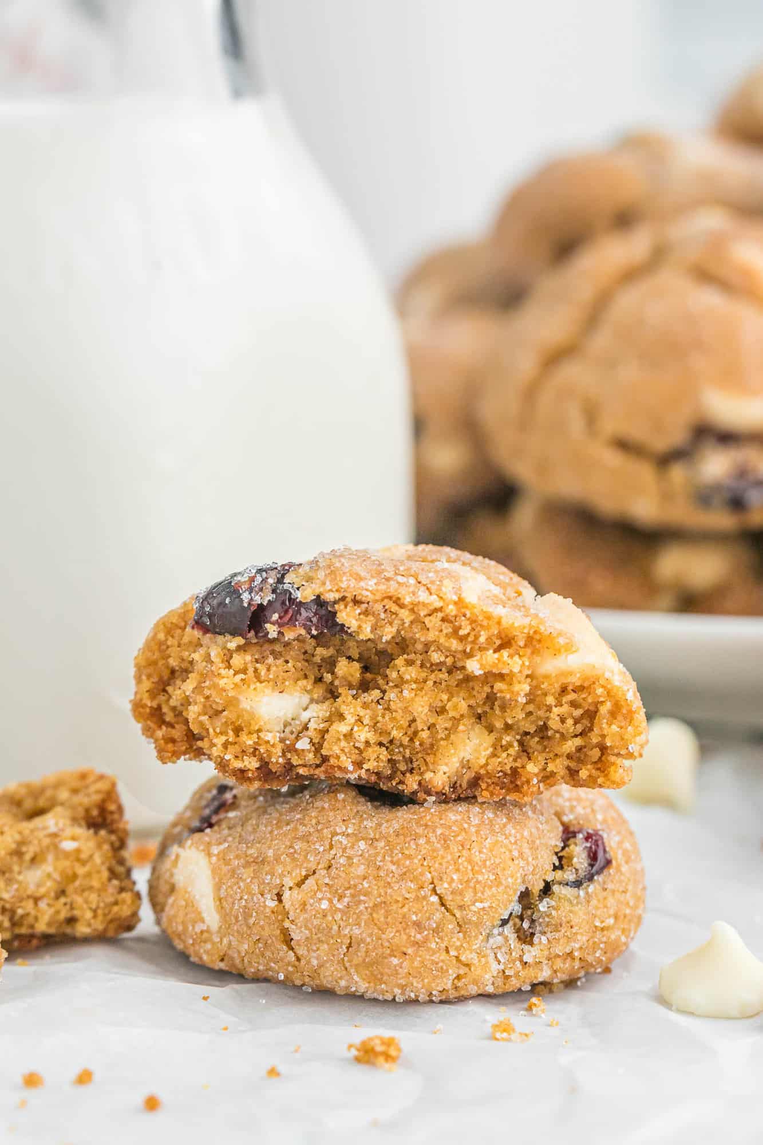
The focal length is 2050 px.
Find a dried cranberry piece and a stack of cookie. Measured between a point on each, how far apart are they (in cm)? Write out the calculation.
Dried cranberry piece: at (261, 605), depth ≈ 22.3 cm
Stack of cookie: at (394, 776), depth ≈ 23.0 cm
Difference across the image ≈ 2.4 cm
Depth difference = 23.0 − 22.3 = 0.7 cm
Total distance = √(difference across the image² + depth difference²) = √(2.4² + 0.7²) = 2.5 cm
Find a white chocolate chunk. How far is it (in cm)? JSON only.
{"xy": [667, 767], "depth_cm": 30.6}
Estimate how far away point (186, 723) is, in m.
0.235
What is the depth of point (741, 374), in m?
0.345
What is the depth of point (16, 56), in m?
0.286
